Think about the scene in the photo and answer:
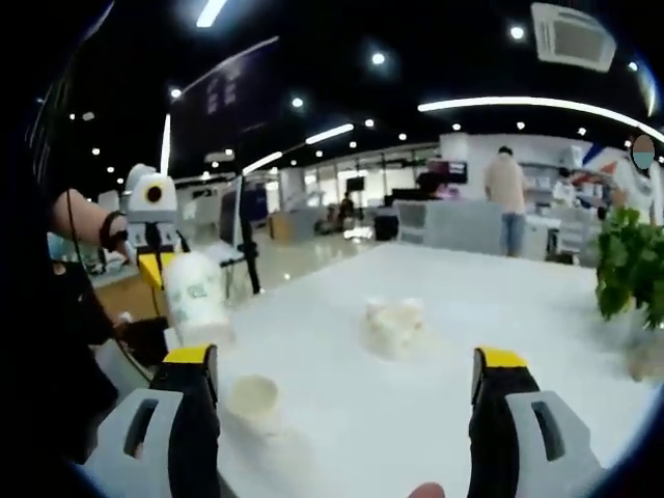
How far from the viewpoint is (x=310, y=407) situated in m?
0.28

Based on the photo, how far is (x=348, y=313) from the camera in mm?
561

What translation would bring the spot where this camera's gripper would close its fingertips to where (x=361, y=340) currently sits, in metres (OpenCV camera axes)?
(0.027, 0.131, 0.315)

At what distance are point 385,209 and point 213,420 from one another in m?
4.79

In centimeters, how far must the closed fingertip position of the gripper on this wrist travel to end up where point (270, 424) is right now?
17.4

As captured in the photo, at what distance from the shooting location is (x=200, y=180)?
4.98m

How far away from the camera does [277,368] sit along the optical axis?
366 millimetres

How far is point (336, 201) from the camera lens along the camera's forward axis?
5.76 metres

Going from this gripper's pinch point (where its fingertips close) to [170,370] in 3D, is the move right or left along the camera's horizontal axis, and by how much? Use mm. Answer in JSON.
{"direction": "left", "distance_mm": 83}

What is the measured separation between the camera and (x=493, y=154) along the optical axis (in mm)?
3666

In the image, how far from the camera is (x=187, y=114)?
0.56m

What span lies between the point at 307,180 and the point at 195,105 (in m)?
5.24

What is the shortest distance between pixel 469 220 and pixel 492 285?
52.9cm

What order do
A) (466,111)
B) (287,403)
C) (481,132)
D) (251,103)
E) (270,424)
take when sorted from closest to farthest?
(270,424)
(287,403)
(251,103)
(466,111)
(481,132)

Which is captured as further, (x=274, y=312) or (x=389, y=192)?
(x=389, y=192)

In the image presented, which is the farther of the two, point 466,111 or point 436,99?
point 466,111

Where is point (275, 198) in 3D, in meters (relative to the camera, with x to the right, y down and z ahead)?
(-1.788, -1.432, 5.508)

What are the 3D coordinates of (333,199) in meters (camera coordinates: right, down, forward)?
(-0.259, -1.413, 5.737)

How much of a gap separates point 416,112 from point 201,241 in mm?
6033

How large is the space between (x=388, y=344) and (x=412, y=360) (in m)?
0.06

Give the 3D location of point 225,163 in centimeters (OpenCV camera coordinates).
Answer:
(-327.9, -249.9, 516.0)

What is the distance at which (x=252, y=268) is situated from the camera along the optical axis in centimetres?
82.1

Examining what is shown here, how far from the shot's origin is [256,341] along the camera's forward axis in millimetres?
451

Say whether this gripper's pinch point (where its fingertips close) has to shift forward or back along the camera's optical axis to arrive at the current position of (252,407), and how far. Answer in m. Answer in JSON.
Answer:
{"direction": "forward", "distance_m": 0.053}

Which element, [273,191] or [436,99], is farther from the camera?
[273,191]

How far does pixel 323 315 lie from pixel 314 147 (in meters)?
5.70

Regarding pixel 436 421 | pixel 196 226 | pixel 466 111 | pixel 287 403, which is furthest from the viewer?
pixel 196 226
